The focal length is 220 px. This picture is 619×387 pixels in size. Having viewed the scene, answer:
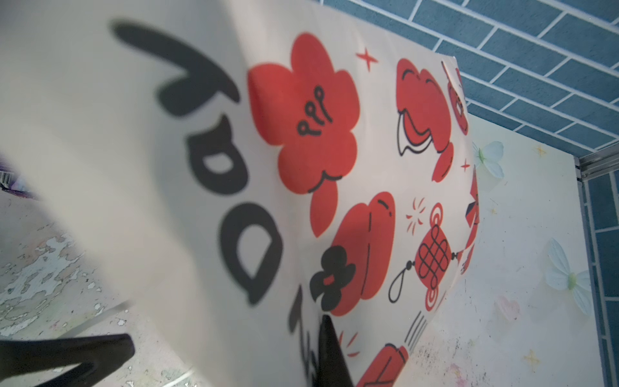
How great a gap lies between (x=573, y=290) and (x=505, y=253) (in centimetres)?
12.8

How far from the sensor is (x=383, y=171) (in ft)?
0.38

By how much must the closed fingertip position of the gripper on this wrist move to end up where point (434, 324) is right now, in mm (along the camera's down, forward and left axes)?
(114, 221, -174)

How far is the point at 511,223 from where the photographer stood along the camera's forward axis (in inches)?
15.22

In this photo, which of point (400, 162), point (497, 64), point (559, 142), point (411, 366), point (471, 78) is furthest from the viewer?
point (559, 142)

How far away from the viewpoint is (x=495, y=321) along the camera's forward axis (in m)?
0.33

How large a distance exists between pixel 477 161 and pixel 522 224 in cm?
12.8

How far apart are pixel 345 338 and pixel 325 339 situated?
2.9cm

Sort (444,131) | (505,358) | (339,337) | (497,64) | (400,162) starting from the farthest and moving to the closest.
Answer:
(497,64), (505,358), (444,131), (400,162), (339,337)

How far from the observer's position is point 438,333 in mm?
312

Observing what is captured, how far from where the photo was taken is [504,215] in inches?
15.34

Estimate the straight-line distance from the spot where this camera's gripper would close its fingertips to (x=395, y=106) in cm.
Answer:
11.0

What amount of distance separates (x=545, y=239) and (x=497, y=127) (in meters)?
0.22

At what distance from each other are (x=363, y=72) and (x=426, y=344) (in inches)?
13.57

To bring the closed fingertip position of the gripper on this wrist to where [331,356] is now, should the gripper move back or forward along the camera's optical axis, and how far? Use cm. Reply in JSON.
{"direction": "back", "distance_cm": 2.4}

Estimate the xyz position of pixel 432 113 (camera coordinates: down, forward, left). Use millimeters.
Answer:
(-53, 138, -74)

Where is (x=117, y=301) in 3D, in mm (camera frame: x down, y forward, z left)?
(112, 267, 243)

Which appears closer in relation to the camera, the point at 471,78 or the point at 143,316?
the point at 143,316

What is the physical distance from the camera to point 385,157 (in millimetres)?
115

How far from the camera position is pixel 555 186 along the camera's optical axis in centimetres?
42.8

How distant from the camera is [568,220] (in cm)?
40.8

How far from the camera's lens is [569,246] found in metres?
0.39

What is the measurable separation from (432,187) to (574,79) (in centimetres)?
45.3

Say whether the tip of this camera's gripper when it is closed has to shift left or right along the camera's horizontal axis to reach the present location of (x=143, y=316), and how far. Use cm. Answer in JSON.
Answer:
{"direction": "left", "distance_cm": 21.0}

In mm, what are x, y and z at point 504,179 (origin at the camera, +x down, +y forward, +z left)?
(-43, 414, -361)

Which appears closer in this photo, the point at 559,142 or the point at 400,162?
the point at 400,162

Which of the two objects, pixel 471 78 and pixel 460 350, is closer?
pixel 460 350
